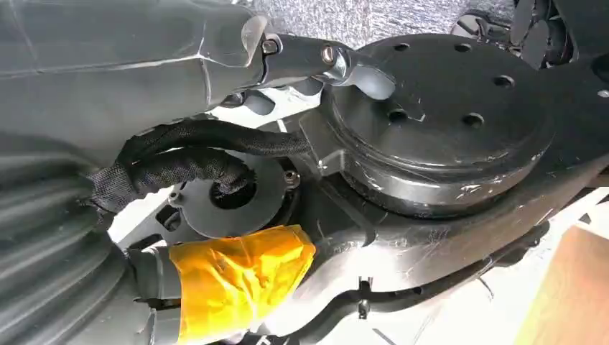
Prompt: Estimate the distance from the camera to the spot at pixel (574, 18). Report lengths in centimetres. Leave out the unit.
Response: 18.3

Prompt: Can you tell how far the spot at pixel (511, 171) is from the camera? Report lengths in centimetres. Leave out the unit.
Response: 11.0

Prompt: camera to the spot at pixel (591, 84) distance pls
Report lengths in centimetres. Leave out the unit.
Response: 15.8

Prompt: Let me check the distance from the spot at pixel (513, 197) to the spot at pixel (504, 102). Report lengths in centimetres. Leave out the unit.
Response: 4.5

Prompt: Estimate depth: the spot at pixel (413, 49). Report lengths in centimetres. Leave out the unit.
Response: 13.9

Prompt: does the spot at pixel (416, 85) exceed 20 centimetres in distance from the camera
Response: No.

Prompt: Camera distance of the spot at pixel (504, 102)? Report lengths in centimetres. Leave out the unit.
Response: 11.7

